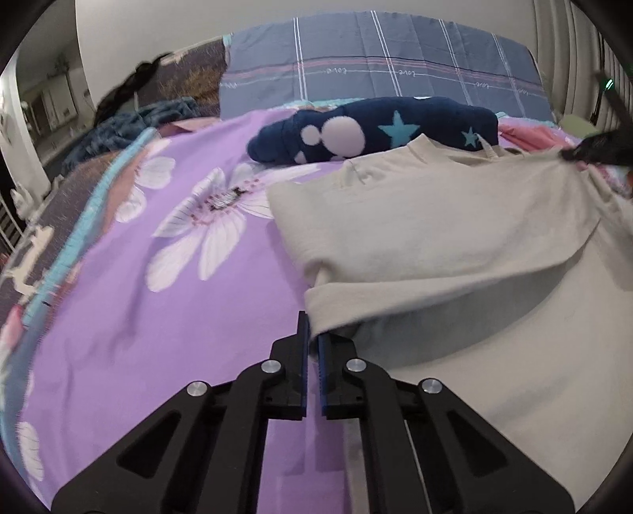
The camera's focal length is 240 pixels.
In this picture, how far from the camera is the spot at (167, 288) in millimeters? roughly 205 mm
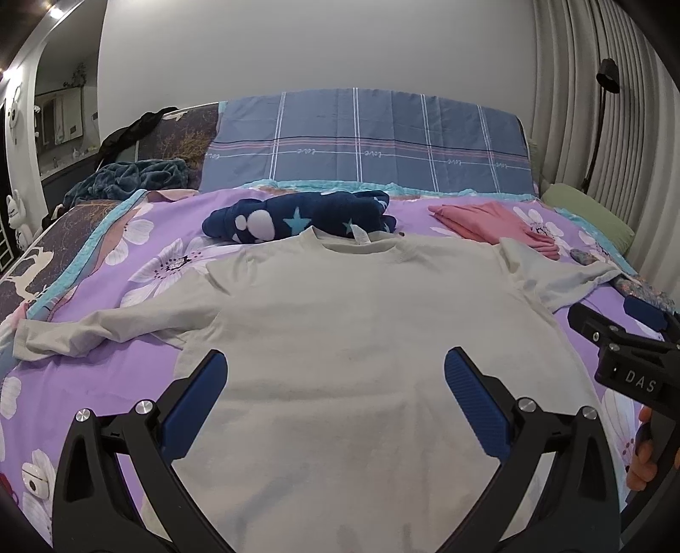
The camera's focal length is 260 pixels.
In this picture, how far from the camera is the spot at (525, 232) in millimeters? roughly 499 mm
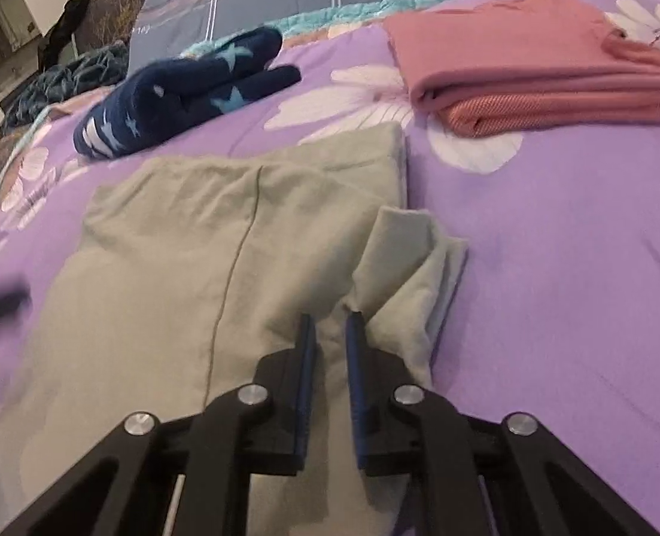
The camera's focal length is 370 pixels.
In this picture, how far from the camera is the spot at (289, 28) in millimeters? roughly 625 mm
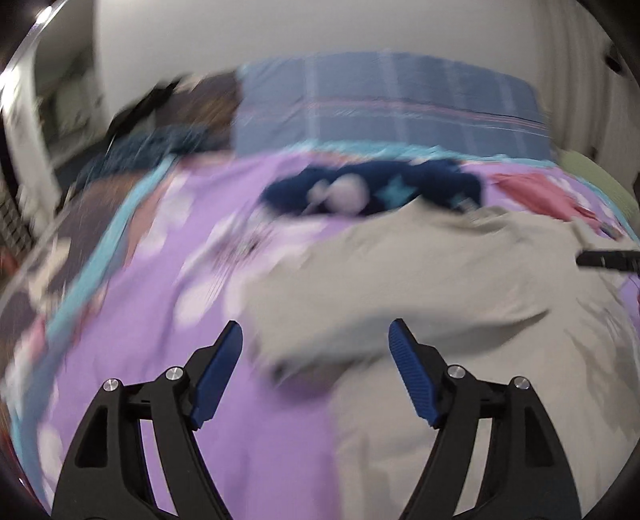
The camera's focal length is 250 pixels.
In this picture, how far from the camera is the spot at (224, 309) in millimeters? roughly 269 mm
